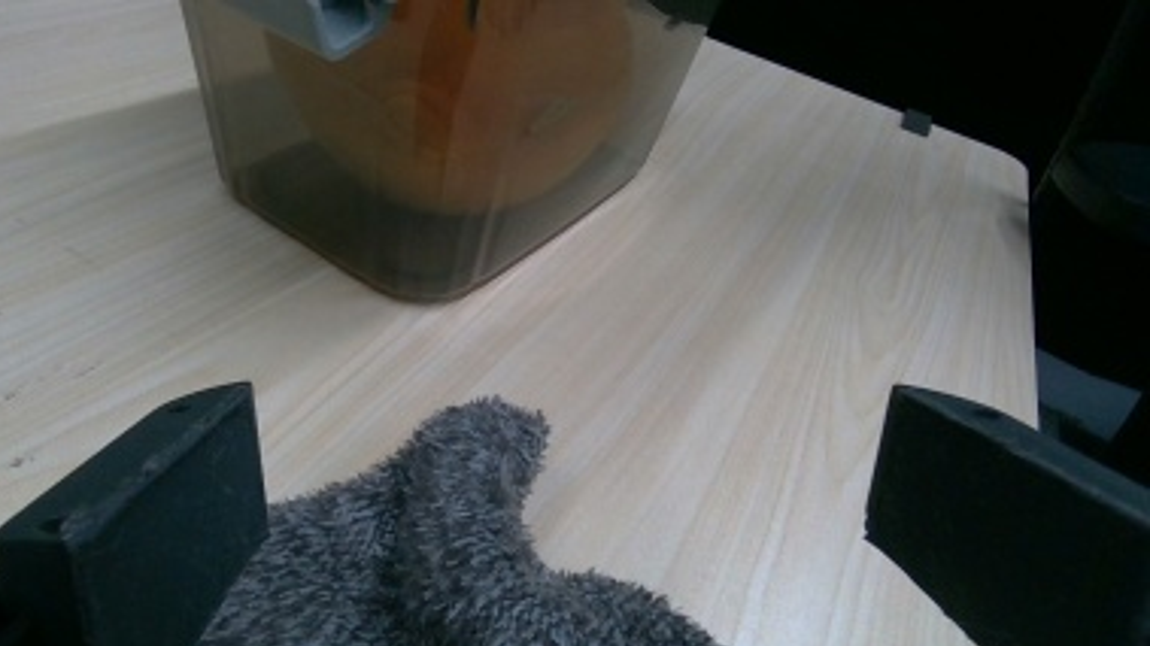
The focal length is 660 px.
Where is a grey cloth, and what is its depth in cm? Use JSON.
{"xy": [402, 620], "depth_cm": 14.0}
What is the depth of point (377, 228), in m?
0.23
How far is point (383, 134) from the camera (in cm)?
20.3
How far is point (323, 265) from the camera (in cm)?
25.4
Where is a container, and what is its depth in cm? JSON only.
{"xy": [432, 125], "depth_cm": 19.5}
